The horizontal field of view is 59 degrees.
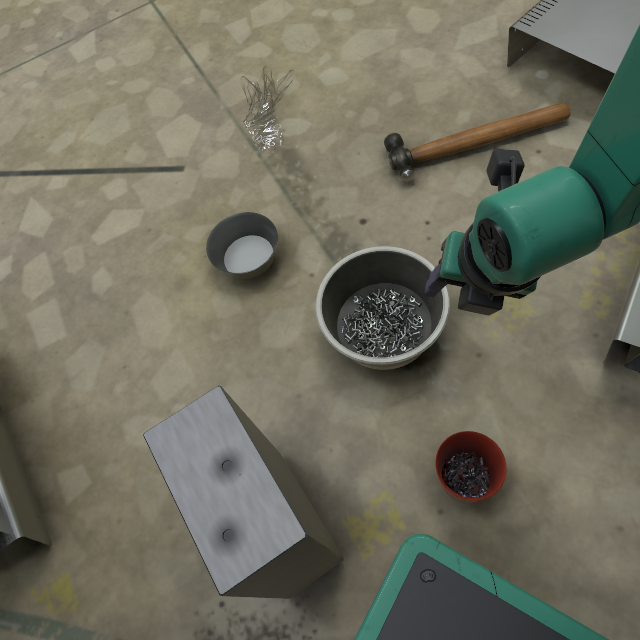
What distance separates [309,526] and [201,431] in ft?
0.408

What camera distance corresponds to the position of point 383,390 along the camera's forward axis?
2.441 feet

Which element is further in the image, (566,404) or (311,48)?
(311,48)

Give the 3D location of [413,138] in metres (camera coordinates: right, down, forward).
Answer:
(0.155, -0.300, 0.931)

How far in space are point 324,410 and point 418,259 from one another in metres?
0.235

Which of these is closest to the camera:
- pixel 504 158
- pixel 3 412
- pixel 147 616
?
pixel 504 158

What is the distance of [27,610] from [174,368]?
342mm

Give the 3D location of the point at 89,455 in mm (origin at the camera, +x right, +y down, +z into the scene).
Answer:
(-313, 184, 763)

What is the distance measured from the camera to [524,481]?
66.9 centimetres

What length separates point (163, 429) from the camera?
19.06 inches

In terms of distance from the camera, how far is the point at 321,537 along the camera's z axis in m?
0.537

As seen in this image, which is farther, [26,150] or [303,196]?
[26,150]

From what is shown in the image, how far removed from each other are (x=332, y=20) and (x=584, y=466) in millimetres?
914

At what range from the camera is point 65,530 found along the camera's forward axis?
72.2 cm

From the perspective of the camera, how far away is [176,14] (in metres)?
1.174

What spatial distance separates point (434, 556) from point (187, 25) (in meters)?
1.125

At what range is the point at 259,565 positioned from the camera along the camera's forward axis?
42.4 centimetres

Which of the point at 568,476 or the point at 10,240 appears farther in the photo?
the point at 10,240

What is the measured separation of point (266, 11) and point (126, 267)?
0.622 metres

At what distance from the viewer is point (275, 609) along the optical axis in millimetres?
646

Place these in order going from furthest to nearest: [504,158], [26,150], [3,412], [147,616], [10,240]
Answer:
[26,150] → [10,240] → [3,412] → [147,616] → [504,158]

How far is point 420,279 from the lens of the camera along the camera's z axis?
0.770 m

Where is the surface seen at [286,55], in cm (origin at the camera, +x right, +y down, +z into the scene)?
(-6.4, -50.2, 106.8)
